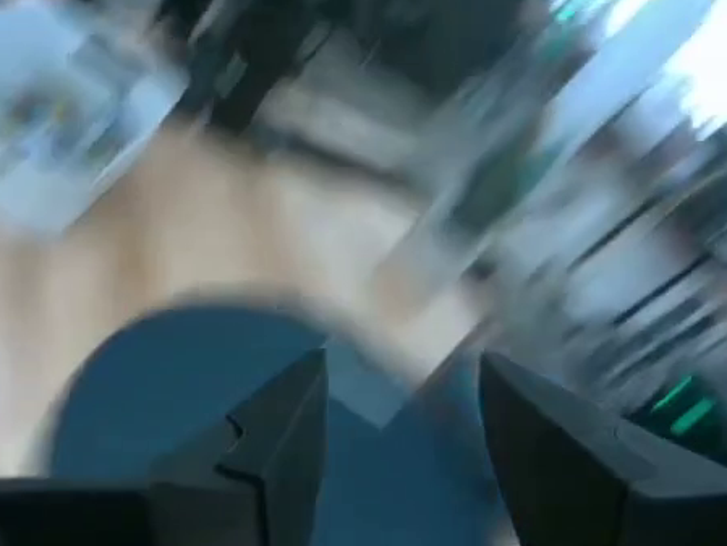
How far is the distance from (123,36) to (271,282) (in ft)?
0.865

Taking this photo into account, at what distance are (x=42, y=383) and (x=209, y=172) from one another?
285mm

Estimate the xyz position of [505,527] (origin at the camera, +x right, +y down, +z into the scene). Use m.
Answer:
(0.123, 0.219, 0.450)

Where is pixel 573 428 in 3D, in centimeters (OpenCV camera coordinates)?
(2.9, 2.1, 7.1)

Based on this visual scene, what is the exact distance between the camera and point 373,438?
1.403 ft

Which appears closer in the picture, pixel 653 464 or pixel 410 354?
pixel 653 464

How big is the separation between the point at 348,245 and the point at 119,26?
309 mm

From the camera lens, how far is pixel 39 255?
0.360m

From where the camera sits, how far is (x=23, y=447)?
27.8cm

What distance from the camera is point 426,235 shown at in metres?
0.704

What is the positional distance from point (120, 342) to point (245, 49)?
39.1 cm

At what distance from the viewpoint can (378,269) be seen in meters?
0.601

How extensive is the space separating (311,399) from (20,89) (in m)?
0.464

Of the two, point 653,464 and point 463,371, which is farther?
point 463,371

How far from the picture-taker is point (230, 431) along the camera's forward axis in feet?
0.229

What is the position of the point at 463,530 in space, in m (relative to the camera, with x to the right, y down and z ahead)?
(0.081, 0.208, 0.422)

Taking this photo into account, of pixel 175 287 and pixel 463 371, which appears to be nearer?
pixel 175 287

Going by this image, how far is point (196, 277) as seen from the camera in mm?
432

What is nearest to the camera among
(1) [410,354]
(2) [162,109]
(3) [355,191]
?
(2) [162,109]

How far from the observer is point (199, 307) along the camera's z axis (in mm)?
411

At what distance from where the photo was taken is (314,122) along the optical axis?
2.373 ft

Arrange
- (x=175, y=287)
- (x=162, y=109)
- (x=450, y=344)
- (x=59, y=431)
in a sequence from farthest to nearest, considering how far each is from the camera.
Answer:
(x=450, y=344) > (x=162, y=109) > (x=175, y=287) > (x=59, y=431)

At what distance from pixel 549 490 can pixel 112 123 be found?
18.60 inches
